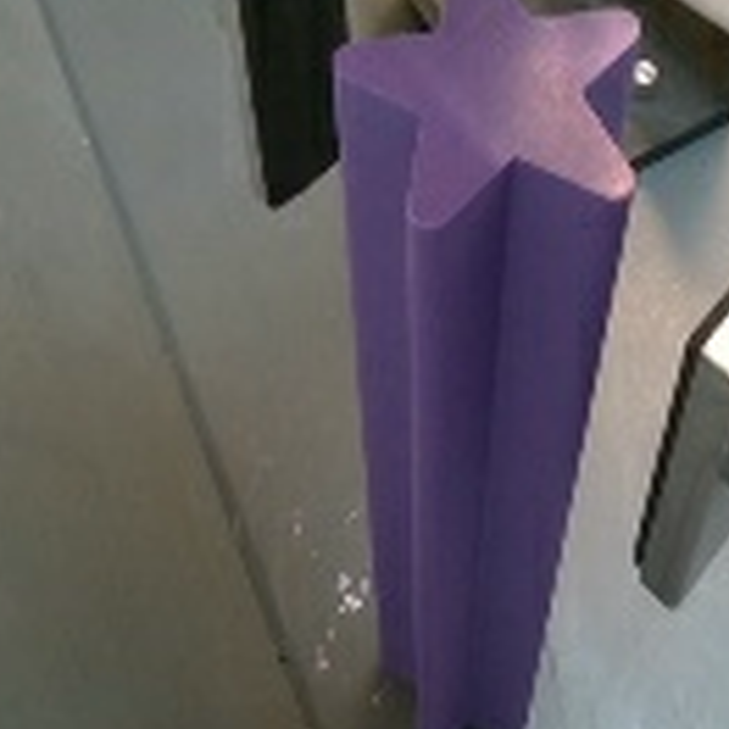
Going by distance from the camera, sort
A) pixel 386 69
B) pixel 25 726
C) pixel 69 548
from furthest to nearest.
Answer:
pixel 69 548, pixel 25 726, pixel 386 69

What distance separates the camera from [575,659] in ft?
0.773

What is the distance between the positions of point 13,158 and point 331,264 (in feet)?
0.344

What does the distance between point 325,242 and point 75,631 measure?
0.153 m

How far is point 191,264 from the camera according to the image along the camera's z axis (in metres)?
0.315

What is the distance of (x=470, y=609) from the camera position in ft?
0.603

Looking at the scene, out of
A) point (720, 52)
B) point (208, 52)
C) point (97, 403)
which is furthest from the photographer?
point (208, 52)

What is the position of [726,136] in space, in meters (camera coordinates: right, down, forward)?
(0.138, -0.065, 0.331)

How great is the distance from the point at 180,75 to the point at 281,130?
0.230 m

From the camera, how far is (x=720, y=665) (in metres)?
0.232

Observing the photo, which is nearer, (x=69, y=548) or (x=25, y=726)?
(x=25, y=726)

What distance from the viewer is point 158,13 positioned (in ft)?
1.257

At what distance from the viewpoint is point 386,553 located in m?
0.194

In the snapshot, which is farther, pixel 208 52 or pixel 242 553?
pixel 208 52

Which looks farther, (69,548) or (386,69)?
(69,548)

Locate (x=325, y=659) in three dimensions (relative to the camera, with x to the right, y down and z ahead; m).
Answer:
(-0.011, 0.062, 0.241)

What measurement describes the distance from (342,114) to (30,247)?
17.1cm

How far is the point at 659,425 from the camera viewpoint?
0.271m

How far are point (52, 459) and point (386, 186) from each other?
129 millimetres

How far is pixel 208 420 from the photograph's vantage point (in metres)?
0.283

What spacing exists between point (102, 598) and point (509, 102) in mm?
136

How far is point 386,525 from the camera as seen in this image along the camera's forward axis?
7.33 inches

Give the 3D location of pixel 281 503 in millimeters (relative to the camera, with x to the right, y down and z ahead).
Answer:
(-25, 32, 266)
